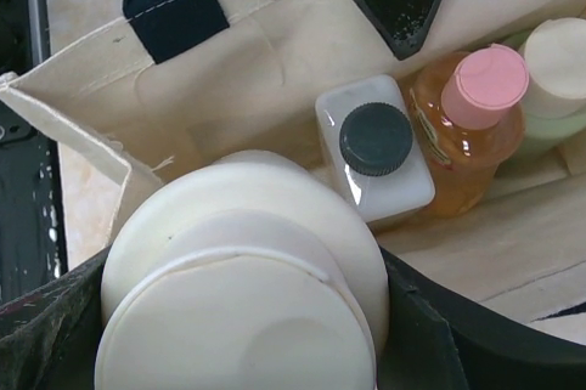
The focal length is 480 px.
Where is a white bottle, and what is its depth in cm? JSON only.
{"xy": [376, 160], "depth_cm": 23.0}
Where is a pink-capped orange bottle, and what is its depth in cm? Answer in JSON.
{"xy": [465, 95], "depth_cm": 20.5}
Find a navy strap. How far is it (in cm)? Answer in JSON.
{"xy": [173, 15], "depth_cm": 20.2}
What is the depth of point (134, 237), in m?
0.11
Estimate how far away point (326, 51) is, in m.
0.24
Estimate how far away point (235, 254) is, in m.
0.08
